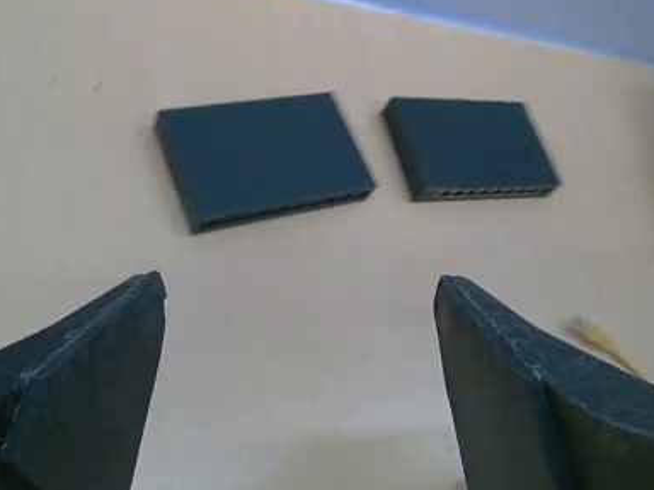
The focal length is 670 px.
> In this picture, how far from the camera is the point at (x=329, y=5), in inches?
26.6 inches.
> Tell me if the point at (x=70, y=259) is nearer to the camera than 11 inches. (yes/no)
No.
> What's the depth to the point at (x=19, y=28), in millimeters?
524 millimeters.
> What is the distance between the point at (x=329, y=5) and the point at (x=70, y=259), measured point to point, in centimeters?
38.3 centimeters.
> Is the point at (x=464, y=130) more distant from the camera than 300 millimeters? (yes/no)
Yes.
